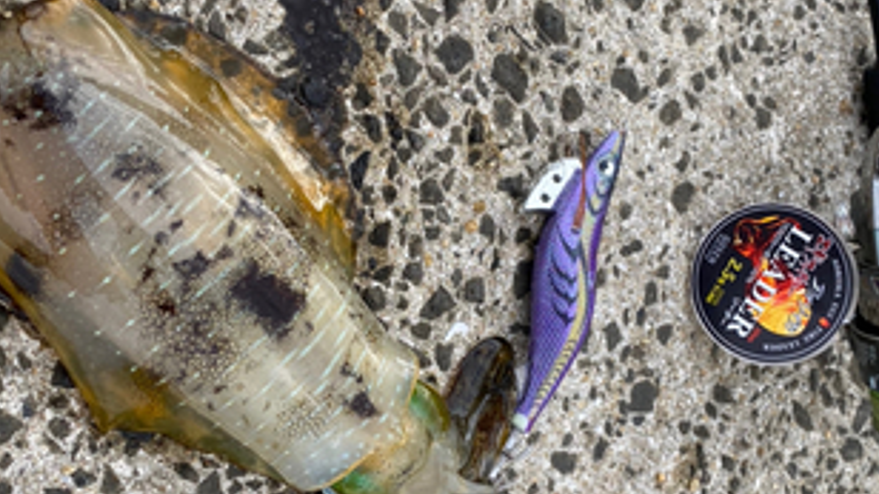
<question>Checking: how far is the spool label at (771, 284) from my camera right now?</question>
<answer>The spool label at (771, 284) sits 0.550 meters from the camera.</answer>
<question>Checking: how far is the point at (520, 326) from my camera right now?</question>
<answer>The point at (520, 326) sits 0.533 meters from the camera.</answer>
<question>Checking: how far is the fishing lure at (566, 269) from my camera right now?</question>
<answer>The fishing lure at (566, 269) sits 0.523 meters from the camera.</answer>
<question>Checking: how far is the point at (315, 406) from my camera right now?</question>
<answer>The point at (315, 406) sits 0.460 meters from the camera.</answer>
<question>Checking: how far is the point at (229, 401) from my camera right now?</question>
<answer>The point at (229, 401) sits 0.452 meters from the camera.</answer>
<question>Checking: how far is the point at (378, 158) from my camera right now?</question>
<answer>The point at (378, 158) sits 0.512 meters from the camera.</answer>
